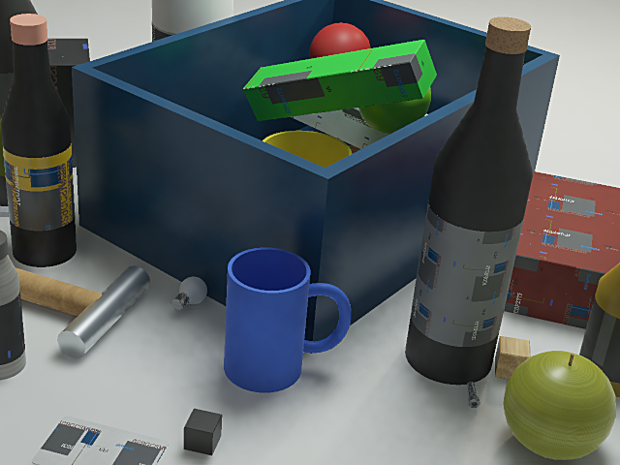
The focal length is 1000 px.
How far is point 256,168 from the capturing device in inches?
32.28

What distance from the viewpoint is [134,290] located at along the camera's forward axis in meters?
0.887

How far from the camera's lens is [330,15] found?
3.938 feet

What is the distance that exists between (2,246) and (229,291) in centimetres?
17.4

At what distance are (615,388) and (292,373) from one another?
0.271 metres

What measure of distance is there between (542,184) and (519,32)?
347mm

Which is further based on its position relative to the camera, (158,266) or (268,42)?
(268,42)

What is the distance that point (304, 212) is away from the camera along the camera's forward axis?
80.4 cm

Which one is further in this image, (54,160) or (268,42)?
(268,42)

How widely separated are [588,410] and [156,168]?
1.395 feet

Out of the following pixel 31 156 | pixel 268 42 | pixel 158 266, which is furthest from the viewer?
pixel 268 42

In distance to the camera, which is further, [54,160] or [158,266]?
[158,266]

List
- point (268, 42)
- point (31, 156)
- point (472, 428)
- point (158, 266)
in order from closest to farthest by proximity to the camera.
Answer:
point (472, 428) → point (31, 156) → point (158, 266) → point (268, 42)

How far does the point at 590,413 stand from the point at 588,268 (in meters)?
0.198

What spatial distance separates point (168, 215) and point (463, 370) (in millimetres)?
300

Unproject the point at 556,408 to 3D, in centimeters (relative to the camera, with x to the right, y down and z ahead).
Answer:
(17.9, 12.8, 72.8)

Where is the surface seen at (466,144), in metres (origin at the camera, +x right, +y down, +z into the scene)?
(0.117, -0.065, 0.748)

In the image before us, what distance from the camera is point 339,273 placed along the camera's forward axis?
2.779 ft

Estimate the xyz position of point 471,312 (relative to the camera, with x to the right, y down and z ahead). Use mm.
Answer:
(129, 64, 802)

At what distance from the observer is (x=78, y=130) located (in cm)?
95.4

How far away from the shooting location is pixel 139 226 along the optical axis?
0.950 m

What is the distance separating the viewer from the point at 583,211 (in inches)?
38.80

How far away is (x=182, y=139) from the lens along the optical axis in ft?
2.835
